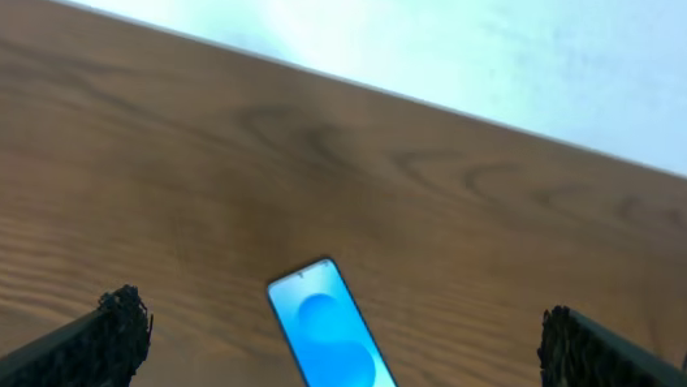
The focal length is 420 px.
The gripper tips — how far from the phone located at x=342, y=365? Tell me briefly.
0.324 m.
